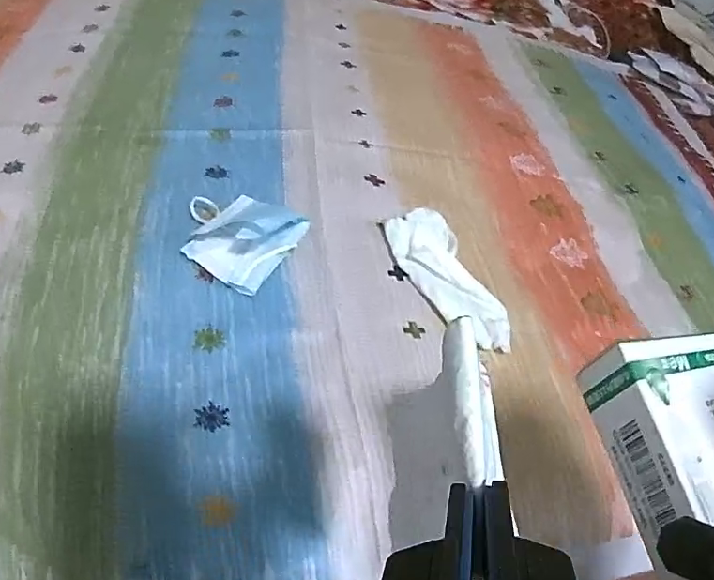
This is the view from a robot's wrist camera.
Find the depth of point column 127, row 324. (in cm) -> 37 centimetres.
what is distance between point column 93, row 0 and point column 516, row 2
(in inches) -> About 30 inches.
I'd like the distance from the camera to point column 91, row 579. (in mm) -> Looks like 259 millimetres.
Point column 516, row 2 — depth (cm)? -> Its depth is about 102 centimetres.
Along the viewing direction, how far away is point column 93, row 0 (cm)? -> Approximately 68 centimetres.
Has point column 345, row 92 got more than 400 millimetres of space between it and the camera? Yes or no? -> yes
